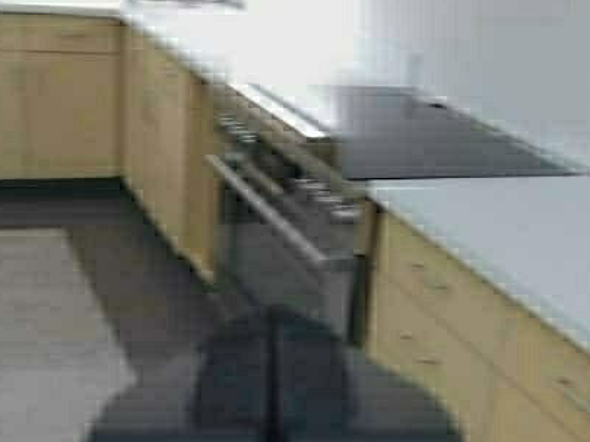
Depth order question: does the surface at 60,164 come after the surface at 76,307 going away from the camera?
Yes.
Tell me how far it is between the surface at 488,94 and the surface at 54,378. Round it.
1.3 metres.
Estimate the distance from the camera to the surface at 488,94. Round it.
2.3 metres.
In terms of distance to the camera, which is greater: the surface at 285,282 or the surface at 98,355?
The surface at 98,355.
